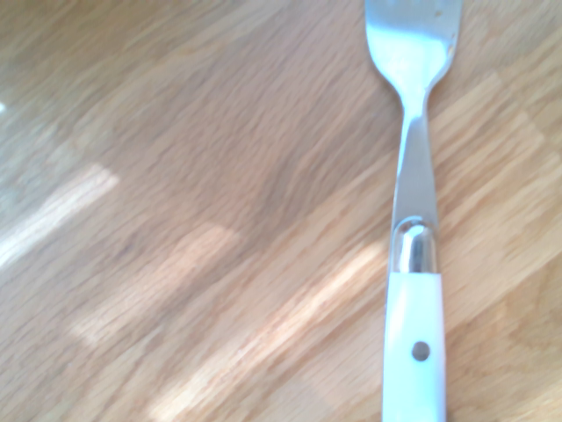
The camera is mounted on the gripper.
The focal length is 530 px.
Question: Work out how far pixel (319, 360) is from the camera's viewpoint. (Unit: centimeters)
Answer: Roughly 14.2 centimeters.

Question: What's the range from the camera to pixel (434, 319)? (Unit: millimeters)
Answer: Roughly 136 millimeters.

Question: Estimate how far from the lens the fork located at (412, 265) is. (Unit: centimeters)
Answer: Roughly 13.8 centimeters.

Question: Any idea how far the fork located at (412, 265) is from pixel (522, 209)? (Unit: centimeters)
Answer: Roughly 3.4 centimeters.

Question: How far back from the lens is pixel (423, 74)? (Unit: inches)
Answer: Roughly 5.5 inches.

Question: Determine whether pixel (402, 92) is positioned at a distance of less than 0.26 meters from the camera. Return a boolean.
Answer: True

